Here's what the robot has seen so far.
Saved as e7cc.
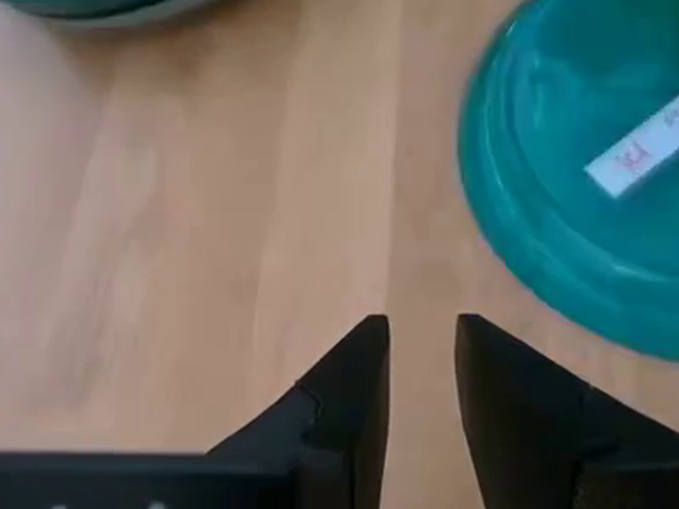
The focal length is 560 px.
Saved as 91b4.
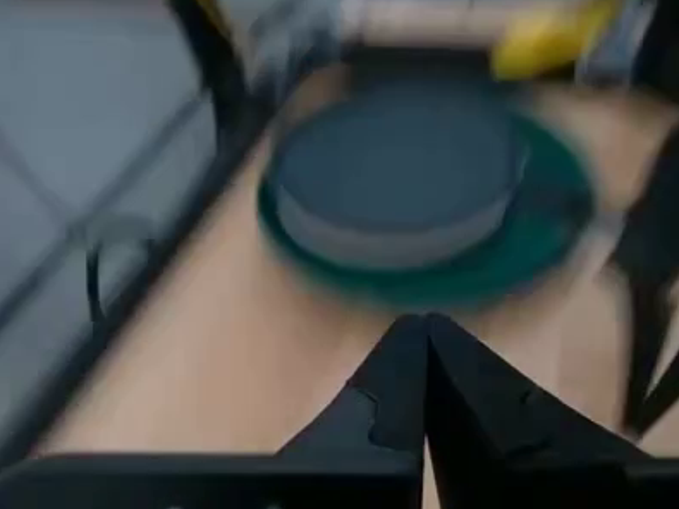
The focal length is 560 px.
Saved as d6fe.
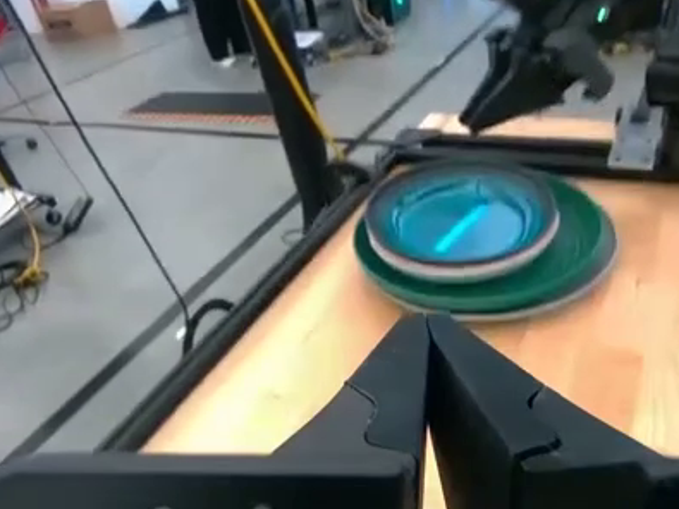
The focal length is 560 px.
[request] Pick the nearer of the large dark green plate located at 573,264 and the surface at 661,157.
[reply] the large dark green plate located at 573,264
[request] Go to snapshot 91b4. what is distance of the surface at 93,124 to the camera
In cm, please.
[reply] 246.9cm
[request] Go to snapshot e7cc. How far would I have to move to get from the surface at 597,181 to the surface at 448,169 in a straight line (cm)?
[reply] 5.2cm
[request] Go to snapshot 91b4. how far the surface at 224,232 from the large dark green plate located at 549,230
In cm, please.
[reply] 26.6cm
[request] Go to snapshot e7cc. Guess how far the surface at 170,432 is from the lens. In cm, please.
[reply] 20.1cm
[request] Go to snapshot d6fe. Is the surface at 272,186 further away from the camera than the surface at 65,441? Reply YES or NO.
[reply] YES
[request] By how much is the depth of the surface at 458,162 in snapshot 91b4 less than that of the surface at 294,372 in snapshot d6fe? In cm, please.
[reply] 8.9cm
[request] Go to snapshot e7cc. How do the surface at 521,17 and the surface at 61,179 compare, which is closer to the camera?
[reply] the surface at 521,17
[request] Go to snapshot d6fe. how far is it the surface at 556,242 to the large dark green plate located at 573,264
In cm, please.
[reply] 3.7cm
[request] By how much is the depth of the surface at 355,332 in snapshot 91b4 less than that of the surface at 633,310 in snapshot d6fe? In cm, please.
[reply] 9.7cm
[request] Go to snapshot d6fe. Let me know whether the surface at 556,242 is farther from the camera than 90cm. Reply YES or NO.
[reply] NO
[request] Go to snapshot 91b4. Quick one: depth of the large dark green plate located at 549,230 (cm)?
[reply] 38.2cm
